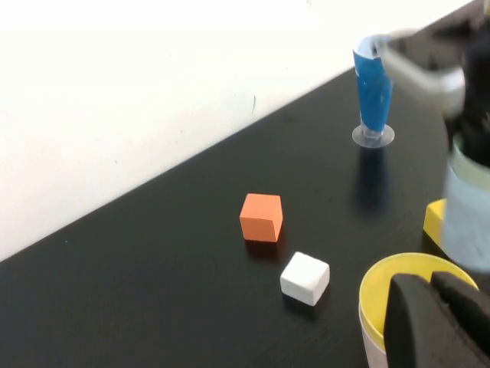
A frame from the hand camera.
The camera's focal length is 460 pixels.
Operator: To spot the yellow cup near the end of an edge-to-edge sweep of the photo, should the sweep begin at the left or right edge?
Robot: Left
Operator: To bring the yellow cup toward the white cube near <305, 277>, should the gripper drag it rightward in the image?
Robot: No
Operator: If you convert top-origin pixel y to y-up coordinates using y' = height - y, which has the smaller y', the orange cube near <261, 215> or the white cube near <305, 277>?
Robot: The white cube
